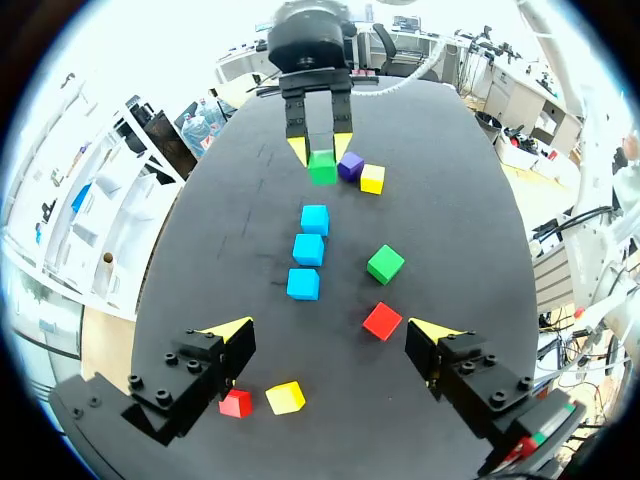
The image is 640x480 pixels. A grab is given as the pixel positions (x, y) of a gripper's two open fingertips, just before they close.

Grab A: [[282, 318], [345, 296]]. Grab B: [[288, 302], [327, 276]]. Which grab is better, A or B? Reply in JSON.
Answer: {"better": "B", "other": "slips"}

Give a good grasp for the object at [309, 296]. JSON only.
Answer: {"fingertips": [[285, 287], [328, 288]]}

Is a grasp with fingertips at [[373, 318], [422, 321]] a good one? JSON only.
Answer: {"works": false, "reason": "finger_hits_object"}

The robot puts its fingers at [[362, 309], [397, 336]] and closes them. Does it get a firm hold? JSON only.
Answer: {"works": true}

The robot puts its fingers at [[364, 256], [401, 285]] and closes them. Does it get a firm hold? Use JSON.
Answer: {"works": true}

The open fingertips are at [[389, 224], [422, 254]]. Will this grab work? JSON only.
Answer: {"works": false, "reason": "misses"}

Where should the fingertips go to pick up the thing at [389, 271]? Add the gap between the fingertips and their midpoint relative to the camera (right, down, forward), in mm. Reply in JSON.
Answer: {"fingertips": [[373, 289], [394, 249]], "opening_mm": 58, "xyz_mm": [66, 29, 246]}

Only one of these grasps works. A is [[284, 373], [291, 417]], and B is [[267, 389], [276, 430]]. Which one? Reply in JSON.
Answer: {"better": "A", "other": "finger_hits_object"}

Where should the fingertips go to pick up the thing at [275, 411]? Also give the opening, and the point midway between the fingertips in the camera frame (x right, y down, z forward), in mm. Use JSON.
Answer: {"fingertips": [[273, 376], [303, 415]], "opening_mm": 60, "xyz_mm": [-47, 174, 193]}

